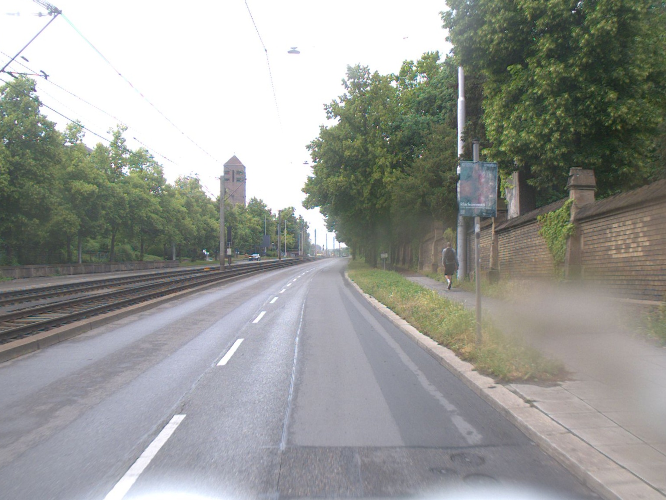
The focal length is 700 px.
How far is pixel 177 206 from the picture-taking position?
3107 inches

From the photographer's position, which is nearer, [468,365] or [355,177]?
[468,365]

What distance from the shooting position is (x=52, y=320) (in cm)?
1713

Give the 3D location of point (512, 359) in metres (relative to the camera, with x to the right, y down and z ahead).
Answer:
(2.27, 1.32, 8.84)

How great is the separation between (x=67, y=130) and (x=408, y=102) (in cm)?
2840

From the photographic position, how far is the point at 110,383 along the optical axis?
28.0ft

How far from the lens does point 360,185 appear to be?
56.0 meters

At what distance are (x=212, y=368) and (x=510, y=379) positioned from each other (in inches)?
163

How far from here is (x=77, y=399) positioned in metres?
7.69

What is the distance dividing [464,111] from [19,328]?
2057 centimetres

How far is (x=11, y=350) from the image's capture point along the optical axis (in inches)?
413

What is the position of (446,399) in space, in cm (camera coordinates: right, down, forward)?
(124, 155, 764)

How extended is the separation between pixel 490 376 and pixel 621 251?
19.6ft

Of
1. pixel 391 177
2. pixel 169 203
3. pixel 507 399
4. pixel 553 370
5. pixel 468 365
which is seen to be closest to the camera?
pixel 507 399

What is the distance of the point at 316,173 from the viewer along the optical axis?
61.4 m

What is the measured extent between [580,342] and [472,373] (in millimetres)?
3169

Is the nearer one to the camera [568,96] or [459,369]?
[459,369]

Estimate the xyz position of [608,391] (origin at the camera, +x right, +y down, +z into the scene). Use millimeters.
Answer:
(2888, 1413, 7335)

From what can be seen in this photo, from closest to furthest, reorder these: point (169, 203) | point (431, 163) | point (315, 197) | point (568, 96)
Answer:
point (568, 96), point (431, 163), point (315, 197), point (169, 203)

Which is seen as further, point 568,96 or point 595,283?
point 568,96

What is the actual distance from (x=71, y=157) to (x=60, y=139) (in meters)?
8.53

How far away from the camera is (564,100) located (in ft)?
61.9

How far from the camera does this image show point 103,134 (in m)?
67.9
